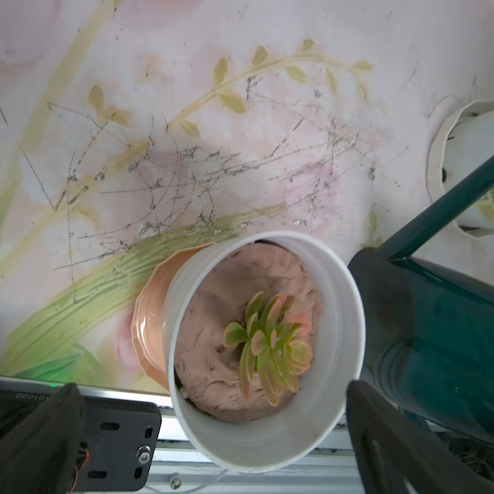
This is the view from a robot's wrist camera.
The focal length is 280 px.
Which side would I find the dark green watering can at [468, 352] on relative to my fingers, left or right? right
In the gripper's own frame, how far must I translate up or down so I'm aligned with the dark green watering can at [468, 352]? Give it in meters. down by 0.090 meters
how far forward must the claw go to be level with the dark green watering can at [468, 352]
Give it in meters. 0.100 meters
